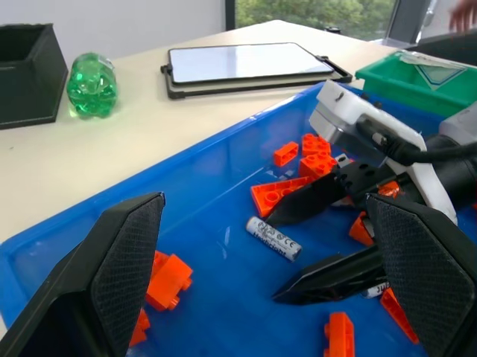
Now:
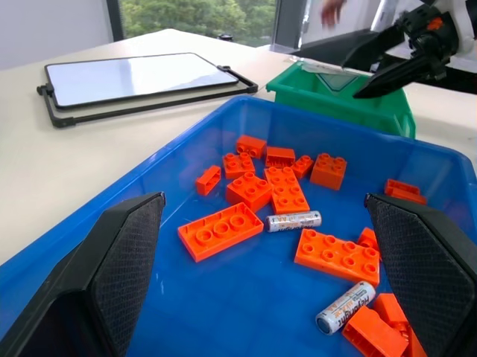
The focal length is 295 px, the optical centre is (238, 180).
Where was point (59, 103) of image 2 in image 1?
[175, 80]
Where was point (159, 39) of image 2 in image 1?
[266, 29]
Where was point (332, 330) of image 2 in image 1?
[370, 294]
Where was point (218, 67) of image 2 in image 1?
[316, 57]
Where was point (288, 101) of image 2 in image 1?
[376, 89]
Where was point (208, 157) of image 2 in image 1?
[289, 134]
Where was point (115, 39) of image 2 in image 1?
[227, 29]
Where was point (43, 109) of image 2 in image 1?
[163, 84]
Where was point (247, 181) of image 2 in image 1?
[320, 158]
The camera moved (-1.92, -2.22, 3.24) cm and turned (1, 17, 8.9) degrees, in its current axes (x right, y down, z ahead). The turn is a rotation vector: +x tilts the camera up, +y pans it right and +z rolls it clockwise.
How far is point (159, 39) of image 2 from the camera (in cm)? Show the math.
Same point in image 1: (266, 29)
Lens distortion: small
With the camera's turn undone = (266, 29) rotated by (-1, -17, -8.9) degrees = (154, 36)
Shift in x = 154 - 159 = -5 px, too small to triangulate
Depth by eye ~ 71.9 cm
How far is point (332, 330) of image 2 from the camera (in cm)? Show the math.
Same point in image 1: (370, 294)
Lens distortion: small
With the camera's turn undone = (370, 294) rotated by (-1, -17, -8.9) degrees = (290, 276)
Shift in y = 276 - 330 = -54 px
Pixels from centre = 276 - 180 = 96 px
Depth = (focal length * move down - pixels from centre * move ahead) / shift = (295 * (-2.22) - 96 * 3.24) / (-54) = (-654.9 - 311.04) / (-54) = -965.94 / (-54) = 17.9 cm
